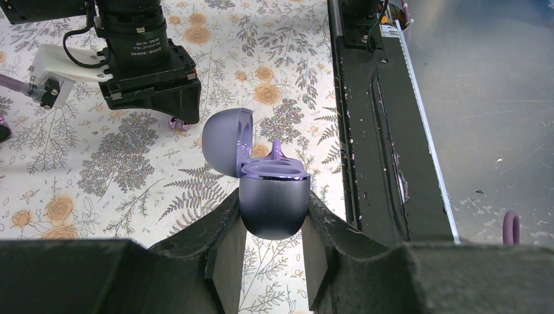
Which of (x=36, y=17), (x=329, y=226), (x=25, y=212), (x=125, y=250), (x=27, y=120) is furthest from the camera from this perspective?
(x=27, y=120)

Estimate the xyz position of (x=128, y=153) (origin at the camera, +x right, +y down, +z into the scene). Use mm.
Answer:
(-199, -9, 370)

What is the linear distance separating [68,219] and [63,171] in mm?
66

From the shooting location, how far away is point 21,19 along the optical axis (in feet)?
0.691

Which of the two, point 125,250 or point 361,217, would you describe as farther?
point 361,217

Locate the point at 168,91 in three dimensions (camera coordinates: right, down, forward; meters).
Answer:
(-0.122, -0.076, 0.311)

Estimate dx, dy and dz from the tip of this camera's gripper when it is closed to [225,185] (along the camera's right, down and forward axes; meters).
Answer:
(-0.067, 0.014, 0.213)

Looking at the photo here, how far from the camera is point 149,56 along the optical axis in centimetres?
28.3

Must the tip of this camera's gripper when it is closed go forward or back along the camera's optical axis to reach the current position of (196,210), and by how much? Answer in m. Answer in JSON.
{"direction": "forward", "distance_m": 0.195}

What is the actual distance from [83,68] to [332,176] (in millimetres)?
307

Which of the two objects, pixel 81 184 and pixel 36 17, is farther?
pixel 81 184

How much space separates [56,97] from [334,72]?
38.3 cm

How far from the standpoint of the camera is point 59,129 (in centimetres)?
37.5

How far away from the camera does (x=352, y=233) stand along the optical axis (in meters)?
0.087

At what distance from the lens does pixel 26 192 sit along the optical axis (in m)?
0.334

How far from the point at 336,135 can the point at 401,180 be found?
0.109 meters

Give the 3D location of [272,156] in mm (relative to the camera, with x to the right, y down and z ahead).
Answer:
(-3, -2, 133)

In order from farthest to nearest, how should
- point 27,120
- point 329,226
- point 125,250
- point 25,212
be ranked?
point 27,120 → point 25,212 → point 329,226 → point 125,250

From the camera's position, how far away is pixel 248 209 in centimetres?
10.3

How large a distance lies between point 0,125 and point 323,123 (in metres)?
0.416

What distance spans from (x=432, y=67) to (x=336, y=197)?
1.039 ft

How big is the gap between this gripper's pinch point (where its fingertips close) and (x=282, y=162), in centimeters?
3.5

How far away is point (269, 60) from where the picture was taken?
18.48 inches

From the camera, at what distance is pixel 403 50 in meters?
0.509

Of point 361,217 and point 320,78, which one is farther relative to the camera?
point 320,78

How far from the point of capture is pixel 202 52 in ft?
1.520

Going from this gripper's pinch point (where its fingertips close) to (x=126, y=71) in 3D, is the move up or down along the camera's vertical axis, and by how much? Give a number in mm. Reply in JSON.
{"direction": "up", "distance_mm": 108}
